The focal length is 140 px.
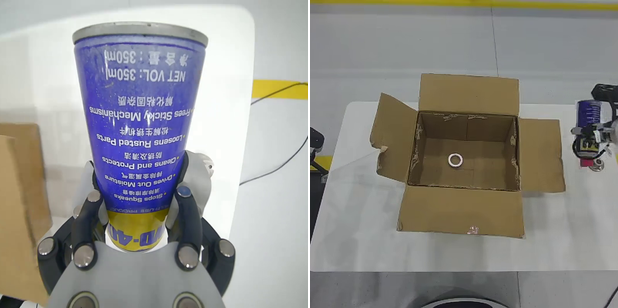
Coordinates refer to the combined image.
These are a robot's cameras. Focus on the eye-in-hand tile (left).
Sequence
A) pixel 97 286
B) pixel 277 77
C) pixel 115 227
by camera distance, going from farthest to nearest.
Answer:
pixel 277 77 → pixel 115 227 → pixel 97 286

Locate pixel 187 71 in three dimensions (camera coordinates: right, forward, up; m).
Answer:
(0.014, 0.059, 0.035)

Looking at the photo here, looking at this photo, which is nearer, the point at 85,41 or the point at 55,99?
the point at 85,41

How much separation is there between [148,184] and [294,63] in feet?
3.64

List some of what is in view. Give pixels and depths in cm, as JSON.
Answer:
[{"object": "blue spray can", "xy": [140, 102], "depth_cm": 5.7}]

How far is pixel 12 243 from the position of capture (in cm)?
11.9

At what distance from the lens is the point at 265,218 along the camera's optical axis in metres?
0.89

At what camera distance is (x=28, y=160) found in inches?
9.13

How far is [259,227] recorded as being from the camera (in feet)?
2.94

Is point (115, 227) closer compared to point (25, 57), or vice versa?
point (115, 227)

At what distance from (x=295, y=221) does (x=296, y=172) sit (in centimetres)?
32.5

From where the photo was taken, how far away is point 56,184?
0.29 meters

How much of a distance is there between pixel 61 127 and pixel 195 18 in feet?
1.00

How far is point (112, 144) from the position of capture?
0.223ft

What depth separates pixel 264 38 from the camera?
0.70m

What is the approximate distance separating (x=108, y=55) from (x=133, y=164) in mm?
48

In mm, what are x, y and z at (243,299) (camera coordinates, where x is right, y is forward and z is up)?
(664, 1008, -1078)

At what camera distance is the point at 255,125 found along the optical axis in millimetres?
786
